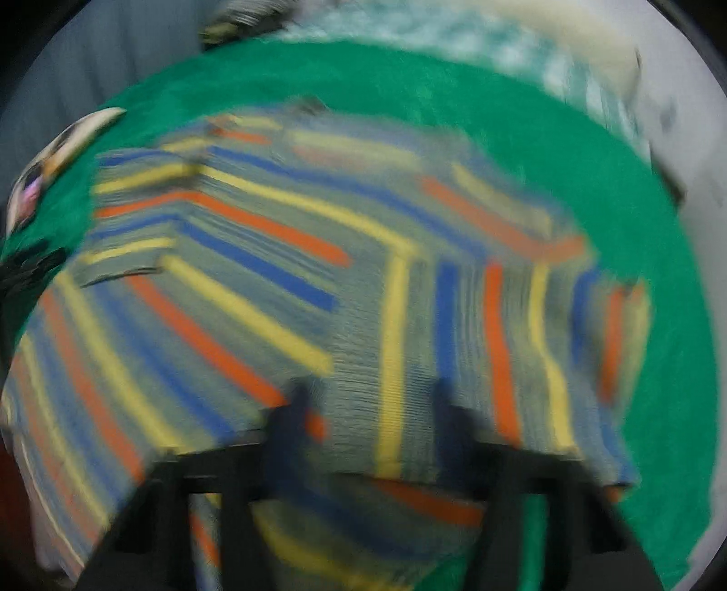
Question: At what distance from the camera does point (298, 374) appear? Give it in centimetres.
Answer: roughly 11.6 centimetres

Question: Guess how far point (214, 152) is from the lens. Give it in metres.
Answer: roughly 0.199 metres

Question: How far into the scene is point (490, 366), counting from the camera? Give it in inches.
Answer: roughly 4.5 inches

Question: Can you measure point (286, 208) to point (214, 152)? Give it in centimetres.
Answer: roughly 12.8 centimetres

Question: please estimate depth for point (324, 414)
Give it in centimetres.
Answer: roughly 10.8 centimetres

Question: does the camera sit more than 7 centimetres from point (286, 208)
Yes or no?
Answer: yes

